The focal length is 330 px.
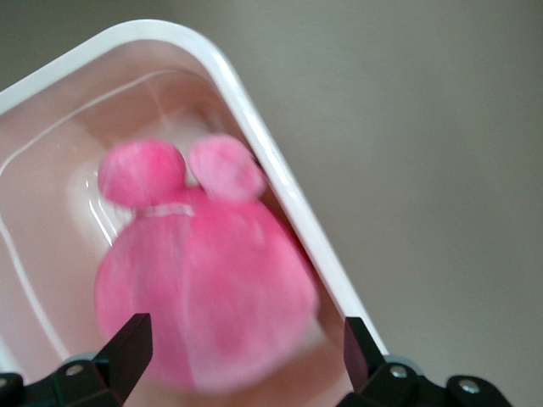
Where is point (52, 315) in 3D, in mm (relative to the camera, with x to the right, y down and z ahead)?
(-186, 93, 273)

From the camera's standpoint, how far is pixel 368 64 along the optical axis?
1.029ft

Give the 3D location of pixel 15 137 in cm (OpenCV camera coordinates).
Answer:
(-18.5, -4.8, 23.3)

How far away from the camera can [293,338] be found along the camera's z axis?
20.9 cm

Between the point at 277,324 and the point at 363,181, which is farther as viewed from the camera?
the point at 363,181

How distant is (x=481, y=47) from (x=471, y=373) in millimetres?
328

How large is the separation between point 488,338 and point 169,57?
392 millimetres

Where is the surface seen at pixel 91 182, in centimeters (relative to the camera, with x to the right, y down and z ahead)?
(-18.1, -2.2, 32.3)

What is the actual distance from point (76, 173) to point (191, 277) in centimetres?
19.7

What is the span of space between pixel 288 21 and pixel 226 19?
5.9 cm

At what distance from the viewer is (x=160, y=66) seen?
228 millimetres

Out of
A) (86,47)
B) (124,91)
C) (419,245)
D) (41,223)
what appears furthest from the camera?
(419,245)

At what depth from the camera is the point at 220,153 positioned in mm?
209

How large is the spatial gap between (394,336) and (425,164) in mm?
177

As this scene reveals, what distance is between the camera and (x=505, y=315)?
333 mm

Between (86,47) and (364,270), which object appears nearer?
(86,47)

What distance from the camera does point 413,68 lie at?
0.314 m

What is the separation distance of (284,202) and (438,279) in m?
0.225

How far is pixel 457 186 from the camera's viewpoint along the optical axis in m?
0.322

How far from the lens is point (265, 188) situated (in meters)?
0.225

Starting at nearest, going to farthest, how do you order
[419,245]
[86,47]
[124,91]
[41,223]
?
[86,47] → [124,91] → [41,223] → [419,245]

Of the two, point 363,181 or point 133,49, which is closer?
point 133,49

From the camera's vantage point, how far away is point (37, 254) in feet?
0.926
